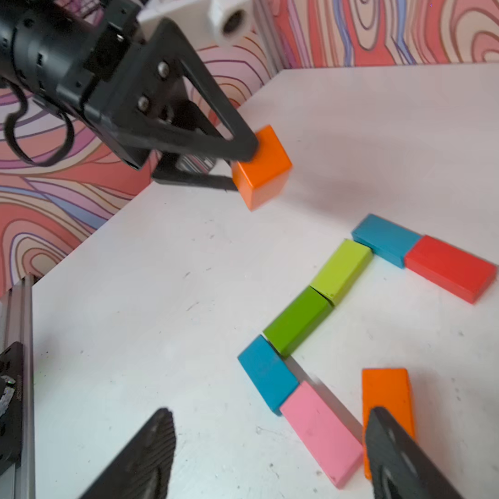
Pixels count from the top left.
Starting from the current fingertip position, how should the arm move in the gripper frame to reach the small orange block at pixel (262,175)? Roughly is fine. Answer in a sentence.
Answer: The move is 1 cm to the left, 4 cm up and 13 cm forward.
